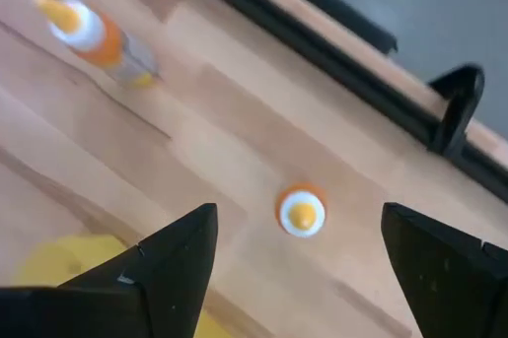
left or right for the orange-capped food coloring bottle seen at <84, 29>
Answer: left
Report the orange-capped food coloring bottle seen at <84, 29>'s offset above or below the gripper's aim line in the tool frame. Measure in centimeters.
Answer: up 6.5
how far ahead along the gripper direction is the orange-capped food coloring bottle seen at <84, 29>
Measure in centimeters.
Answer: 11.8
